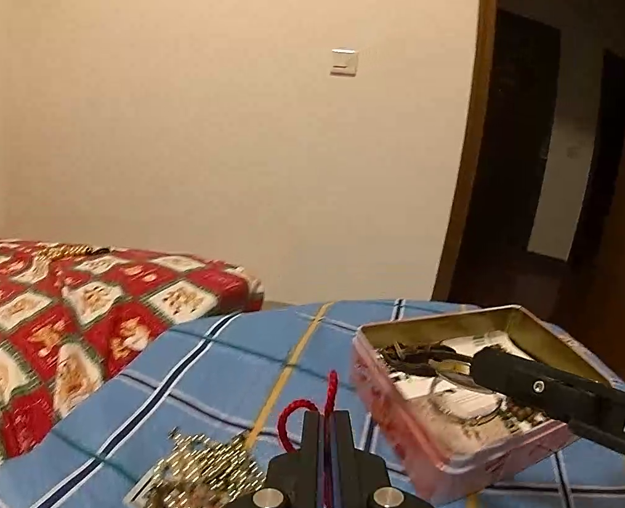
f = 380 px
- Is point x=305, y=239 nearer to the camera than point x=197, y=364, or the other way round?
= point x=197, y=364
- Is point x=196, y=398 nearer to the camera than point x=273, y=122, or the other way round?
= point x=196, y=398
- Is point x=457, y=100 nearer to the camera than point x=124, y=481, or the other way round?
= point x=124, y=481
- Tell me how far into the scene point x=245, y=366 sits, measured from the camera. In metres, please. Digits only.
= 0.294
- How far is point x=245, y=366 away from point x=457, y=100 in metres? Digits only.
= 1.192
